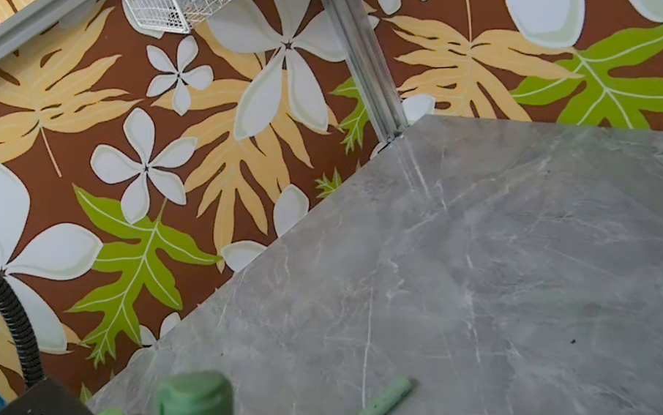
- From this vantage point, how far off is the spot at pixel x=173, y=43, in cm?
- I'd say 63.5 centimetres.
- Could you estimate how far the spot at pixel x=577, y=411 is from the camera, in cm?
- It's roughly 39.2 centimetres from the lens.
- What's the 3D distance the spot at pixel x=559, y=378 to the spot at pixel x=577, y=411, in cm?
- It's about 2.7 centimetres.
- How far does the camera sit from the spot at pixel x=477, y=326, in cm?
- 47.6 centimetres.
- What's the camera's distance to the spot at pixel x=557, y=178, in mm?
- I'd say 589 millimetres.
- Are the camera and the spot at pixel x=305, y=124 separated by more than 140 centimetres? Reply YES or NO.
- NO
